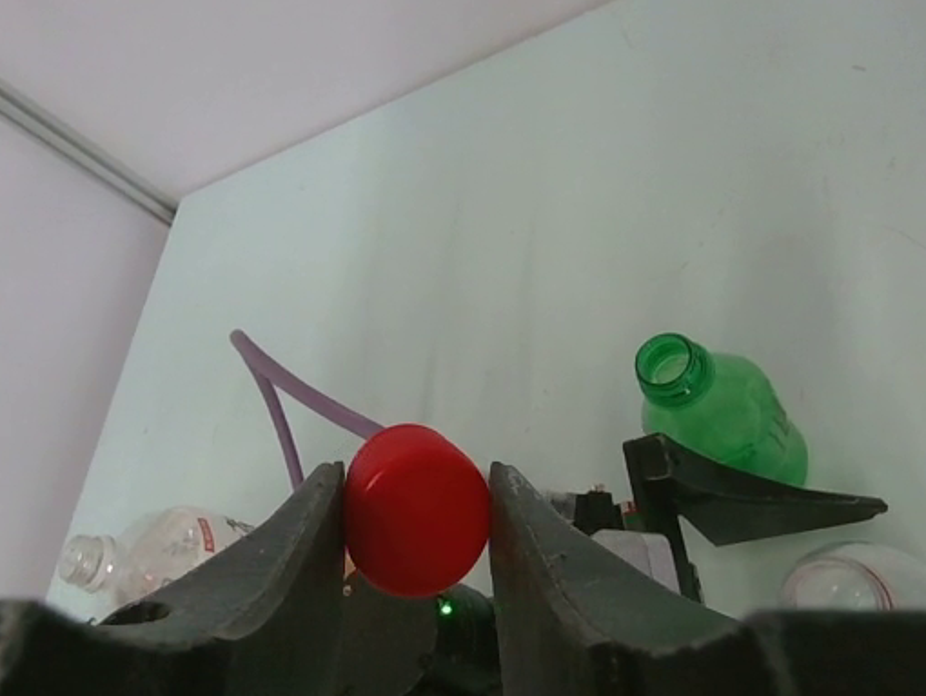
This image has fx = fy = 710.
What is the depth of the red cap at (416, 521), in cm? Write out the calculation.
True size ≈ 3.3 cm
Opposite edges: (416, 426), (416, 596)
Size in pixels = 596 - 426 = 170 px
Distance from the camera = focal length × true size / size in pixels = 710 × 3.3 / 170 = 13.8 cm
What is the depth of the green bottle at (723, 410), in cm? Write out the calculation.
True size ≈ 4.6 cm
Opposite edges: (707, 455), (742, 358)
Size in pixels = √((742 - 707)² + (455 - 358)²) = 103 px
Distance from the camera = focal length × true size / size in pixels = 710 × 4.6 / 103 = 31.7 cm
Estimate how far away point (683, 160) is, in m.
0.524
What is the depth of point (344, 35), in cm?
72.7
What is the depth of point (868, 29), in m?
0.474
